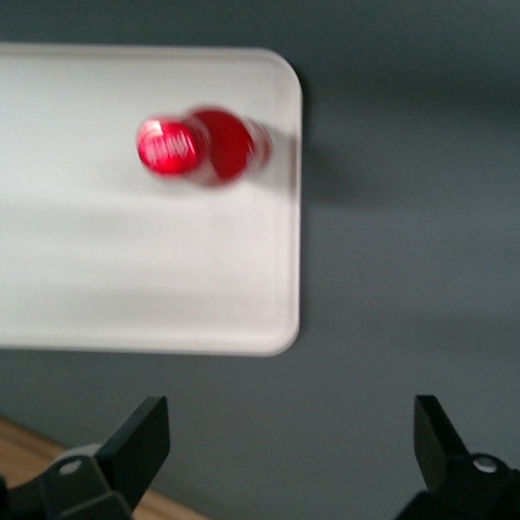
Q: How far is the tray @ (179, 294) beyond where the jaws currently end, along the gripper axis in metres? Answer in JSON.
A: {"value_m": 0.240}
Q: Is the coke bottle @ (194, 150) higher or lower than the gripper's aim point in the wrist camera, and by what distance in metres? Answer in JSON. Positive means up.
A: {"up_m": 0.100}
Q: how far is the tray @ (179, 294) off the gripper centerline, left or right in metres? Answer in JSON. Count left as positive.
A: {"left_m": 0.118}
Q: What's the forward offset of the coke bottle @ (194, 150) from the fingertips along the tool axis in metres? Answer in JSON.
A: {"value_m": 0.057}
